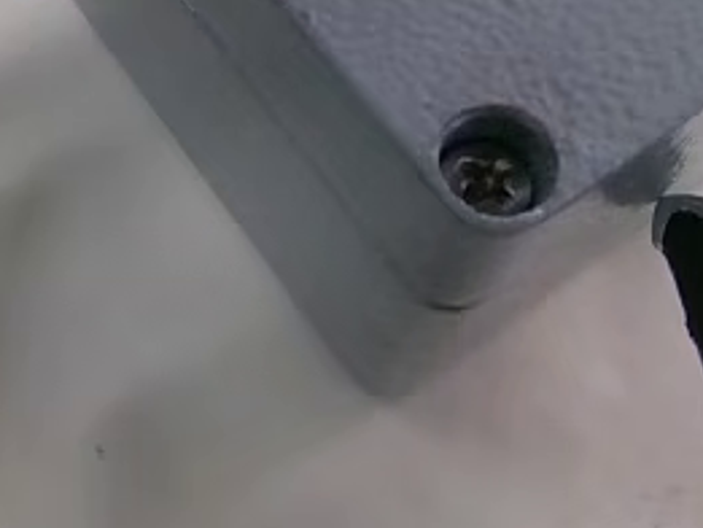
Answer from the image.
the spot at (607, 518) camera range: 0.119m
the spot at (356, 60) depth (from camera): 0.072m
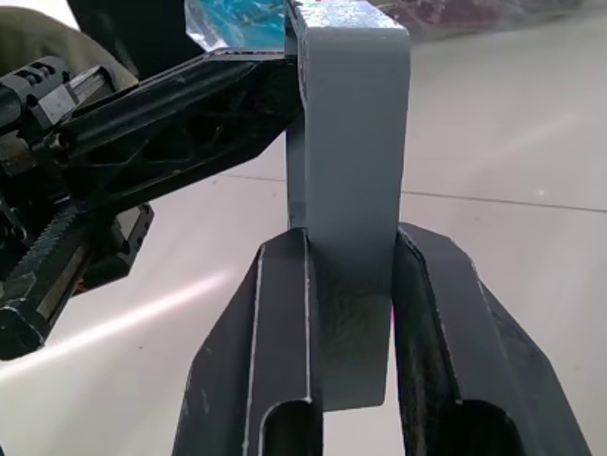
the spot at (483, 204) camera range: 0.321m
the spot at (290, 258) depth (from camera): 0.088m
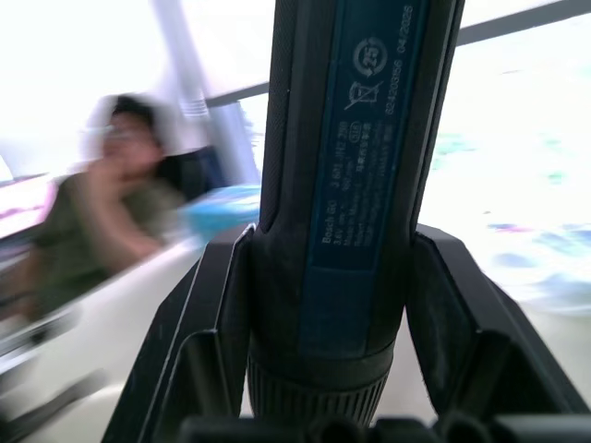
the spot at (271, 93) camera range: 0.069m
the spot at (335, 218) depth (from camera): 0.069m
